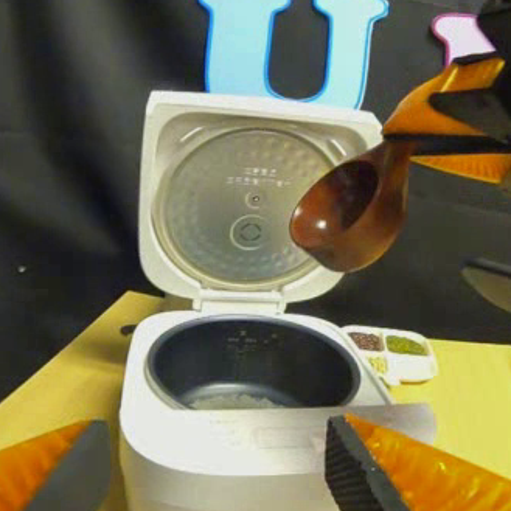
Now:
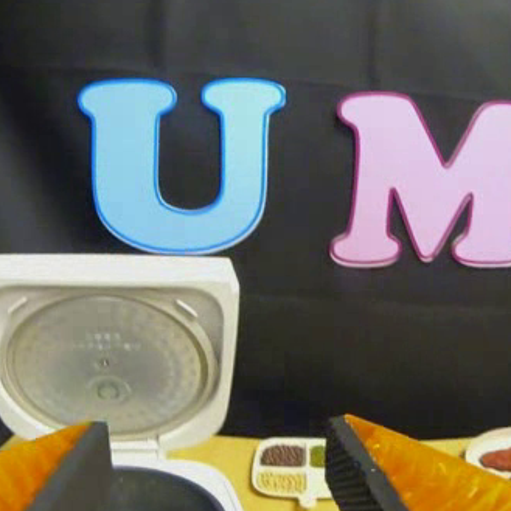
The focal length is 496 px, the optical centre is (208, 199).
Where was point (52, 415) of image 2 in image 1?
[189, 259]
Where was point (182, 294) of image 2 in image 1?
[338, 134]
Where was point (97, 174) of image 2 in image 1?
[210, 61]
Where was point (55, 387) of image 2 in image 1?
[202, 226]
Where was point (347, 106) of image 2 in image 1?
[440, 23]
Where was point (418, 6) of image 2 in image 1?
out of view
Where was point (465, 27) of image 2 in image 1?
out of view
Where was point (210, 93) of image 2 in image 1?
out of view
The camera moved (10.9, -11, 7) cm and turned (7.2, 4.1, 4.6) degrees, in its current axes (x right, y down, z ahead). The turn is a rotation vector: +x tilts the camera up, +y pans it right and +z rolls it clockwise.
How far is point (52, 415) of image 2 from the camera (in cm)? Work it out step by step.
Match in image 1: (189, 259)
Lens distortion: too large to triangulate
Depth ≈ 44.4 cm
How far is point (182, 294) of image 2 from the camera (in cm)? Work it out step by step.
Match in image 1: (338, 134)
Lens distortion: too large to triangulate
Depth ≈ 41.6 cm
